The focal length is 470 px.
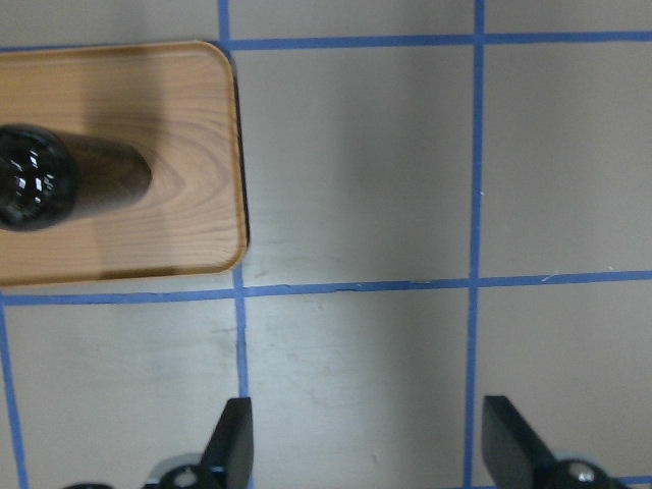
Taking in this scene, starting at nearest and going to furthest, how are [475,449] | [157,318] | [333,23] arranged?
[333,23] < [157,318] < [475,449]

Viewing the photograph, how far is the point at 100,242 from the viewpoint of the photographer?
462mm

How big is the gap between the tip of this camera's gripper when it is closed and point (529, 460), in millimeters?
59

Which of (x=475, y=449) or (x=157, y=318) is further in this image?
(x=475, y=449)

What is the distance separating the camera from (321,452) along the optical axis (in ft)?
1.657

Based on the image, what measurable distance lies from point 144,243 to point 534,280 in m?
0.396

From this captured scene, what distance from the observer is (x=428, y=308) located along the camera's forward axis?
48.6cm

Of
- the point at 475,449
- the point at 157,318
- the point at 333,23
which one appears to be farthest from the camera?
the point at 475,449

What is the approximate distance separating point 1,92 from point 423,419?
527 mm

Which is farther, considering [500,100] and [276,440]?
[276,440]

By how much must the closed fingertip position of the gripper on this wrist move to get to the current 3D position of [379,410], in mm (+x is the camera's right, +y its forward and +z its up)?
(40, 340, -118)

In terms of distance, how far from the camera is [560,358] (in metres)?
0.500

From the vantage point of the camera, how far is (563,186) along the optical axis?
0.473 meters

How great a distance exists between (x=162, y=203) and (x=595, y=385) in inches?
19.34

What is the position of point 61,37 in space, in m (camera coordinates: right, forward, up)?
(-0.249, 0.434, 0.191)

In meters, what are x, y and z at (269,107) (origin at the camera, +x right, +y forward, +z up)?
(-0.059, 0.453, 0.131)

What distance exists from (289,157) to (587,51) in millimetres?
306

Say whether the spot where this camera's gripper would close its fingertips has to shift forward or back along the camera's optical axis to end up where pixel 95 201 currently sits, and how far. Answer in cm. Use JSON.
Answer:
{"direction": "forward", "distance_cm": 18.8}

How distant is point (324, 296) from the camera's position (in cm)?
48.1

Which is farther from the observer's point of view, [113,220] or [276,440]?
[276,440]

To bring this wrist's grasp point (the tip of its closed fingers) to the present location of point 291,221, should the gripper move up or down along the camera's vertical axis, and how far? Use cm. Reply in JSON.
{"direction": "up", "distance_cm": 8.1}

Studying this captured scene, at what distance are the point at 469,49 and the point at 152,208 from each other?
342 mm

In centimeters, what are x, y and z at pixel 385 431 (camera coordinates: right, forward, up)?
(5.9, 50.4, -20.1)

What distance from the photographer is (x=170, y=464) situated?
500 mm

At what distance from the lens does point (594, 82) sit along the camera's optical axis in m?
0.460

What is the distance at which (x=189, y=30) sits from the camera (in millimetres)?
439

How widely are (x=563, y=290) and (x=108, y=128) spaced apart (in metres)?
0.482
